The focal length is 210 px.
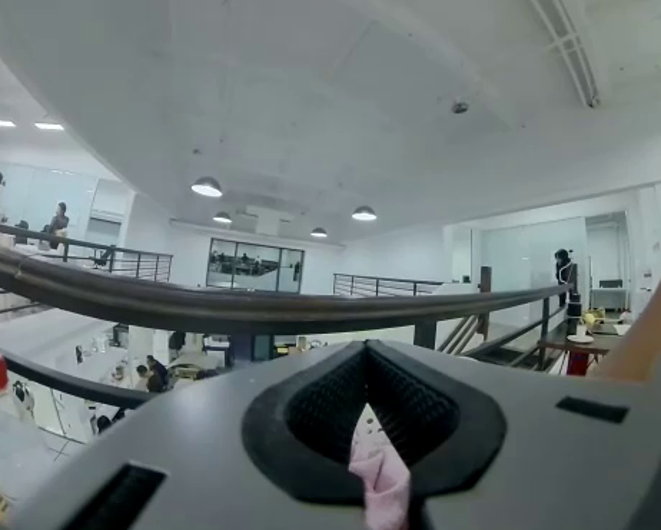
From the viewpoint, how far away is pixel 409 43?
5.126ft

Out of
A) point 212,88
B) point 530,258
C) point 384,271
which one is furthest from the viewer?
point 384,271

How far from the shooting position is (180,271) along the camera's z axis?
6256mm

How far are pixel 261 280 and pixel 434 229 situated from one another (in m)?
5.492

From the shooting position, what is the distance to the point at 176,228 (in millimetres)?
6197

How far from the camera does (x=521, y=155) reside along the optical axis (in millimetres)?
2264

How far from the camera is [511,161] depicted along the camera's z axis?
2.425 metres

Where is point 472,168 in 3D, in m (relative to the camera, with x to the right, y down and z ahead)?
(2.484, -1.646, 3.043)

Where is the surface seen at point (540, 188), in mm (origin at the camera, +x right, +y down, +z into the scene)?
(2966, -994, 2110)

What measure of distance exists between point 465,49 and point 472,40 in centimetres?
13.7

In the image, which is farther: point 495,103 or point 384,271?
point 384,271

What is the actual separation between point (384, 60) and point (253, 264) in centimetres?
655.9

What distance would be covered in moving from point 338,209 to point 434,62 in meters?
5.075

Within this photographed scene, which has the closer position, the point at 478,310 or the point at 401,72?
the point at 478,310

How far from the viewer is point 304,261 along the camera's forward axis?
739.2 cm

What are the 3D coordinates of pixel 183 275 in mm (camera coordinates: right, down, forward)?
(-4590, 447, 6303)

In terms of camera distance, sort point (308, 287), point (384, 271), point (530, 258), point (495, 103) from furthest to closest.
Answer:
point (308, 287) → point (384, 271) → point (530, 258) → point (495, 103)

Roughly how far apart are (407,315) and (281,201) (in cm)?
645.9

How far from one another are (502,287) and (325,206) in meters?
5.363

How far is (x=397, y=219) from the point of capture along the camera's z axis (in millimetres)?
4984

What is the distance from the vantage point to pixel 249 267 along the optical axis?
7.052 meters

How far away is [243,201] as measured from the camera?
6.383 meters

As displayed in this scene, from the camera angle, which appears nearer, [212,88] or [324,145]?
[212,88]
